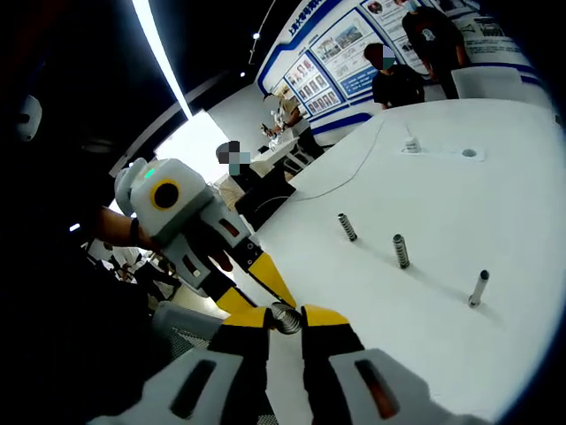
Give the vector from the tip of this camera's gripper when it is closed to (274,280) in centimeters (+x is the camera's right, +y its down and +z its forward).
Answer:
(-1.3, -1.6, 0.9)

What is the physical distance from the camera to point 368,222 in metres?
0.33

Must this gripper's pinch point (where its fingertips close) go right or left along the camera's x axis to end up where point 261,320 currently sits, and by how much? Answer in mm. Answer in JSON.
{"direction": "left", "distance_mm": 17}

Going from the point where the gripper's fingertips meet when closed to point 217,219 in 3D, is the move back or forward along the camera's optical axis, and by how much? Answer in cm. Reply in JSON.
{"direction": "forward", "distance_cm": 4.0}

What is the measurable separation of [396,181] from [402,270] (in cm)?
23.7

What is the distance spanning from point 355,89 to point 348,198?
259.1 cm

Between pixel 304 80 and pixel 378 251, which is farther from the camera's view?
pixel 304 80

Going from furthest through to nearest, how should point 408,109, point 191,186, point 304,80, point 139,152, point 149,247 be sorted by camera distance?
point 139,152
point 304,80
point 408,109
point 149,247
point 191,186

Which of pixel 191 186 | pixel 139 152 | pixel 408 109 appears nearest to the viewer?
pixel 191 186

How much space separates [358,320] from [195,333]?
0.27m

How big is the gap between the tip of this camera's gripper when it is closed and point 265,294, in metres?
0.25

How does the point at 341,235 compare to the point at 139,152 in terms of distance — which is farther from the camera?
the point at 139,152

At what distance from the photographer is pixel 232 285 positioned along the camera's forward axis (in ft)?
0.44

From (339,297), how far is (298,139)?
2.45 meters

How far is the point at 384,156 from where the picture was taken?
19.04 inches

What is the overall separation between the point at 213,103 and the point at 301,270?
5.07m

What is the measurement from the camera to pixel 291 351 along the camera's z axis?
0.710 feet

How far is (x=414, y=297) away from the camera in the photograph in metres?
0.17

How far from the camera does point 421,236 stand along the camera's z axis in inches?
8.98

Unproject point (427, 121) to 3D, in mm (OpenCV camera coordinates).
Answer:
(525, -364, 473)

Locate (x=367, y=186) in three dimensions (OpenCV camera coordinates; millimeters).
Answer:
(199, -82, 424)

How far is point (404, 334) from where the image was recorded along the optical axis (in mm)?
148

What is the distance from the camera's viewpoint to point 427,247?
8.21 inches

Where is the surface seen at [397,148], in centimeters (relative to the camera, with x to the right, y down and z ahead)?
(34.0, -21.8, 46.8)

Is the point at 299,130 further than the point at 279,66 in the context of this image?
No

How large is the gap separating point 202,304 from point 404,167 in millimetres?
2419

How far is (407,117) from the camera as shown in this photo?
61.2cm
